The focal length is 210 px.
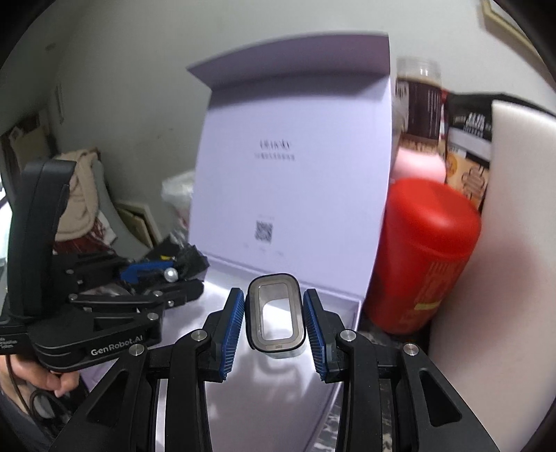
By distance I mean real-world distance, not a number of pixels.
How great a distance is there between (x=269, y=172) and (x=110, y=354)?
0.660 feet

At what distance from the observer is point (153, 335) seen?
0.099 meters

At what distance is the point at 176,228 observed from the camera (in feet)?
1.014

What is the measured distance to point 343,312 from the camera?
203 mm

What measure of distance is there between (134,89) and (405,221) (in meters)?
0.781

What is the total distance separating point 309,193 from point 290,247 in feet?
0.183

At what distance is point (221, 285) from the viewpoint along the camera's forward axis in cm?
28.1

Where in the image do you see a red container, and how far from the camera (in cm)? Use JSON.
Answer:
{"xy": [427, 250], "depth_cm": 13.1}

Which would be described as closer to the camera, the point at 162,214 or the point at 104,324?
the point at 104,324

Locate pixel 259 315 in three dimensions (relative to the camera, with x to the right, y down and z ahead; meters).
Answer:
(-0.008, 0.040, 0.106)

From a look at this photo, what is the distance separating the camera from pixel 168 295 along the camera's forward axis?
139mm

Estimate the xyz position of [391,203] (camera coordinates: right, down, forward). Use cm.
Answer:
(9.8, -2.9, 15.9)

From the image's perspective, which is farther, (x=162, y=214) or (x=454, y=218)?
(x=162, y=214)

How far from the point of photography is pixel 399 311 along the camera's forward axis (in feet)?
0.578

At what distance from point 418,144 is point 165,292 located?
292 millimetres

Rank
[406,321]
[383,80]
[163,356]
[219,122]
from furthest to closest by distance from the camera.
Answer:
[219,122] > [406,321] > [383,80] > [163,356]

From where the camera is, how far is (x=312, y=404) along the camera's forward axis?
154 millimetres

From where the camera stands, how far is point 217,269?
0.264 m
